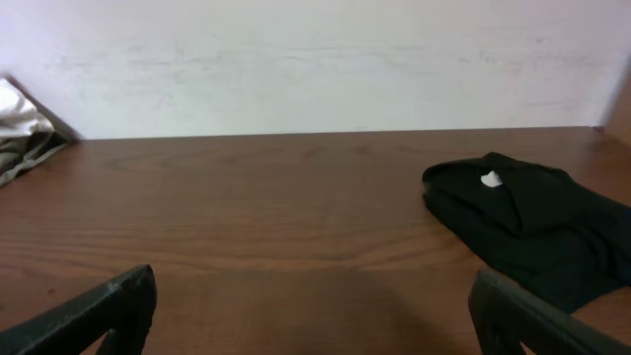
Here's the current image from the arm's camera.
the black cloth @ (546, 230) side relative to gripper (left/right):
right
sensor-to-black cloth distance:
0.29 metres
